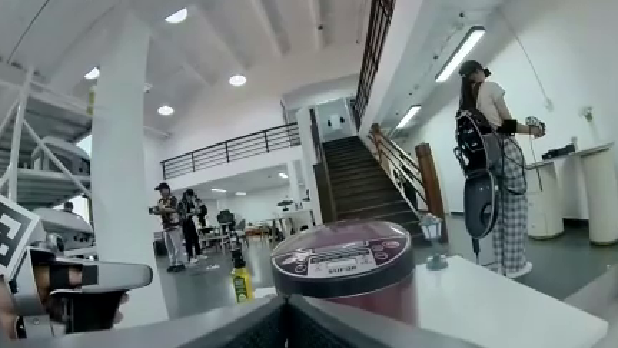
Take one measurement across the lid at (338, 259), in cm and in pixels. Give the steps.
True span ≈ 19.2 cm
Opposite edges: (273, 271), (409, 248)
Span in pixels = sqrt((409 - 273)^2 + (271 - 248)^2) = 138 px
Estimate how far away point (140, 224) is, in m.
1.101
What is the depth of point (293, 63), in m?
7.042
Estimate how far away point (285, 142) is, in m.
7.196
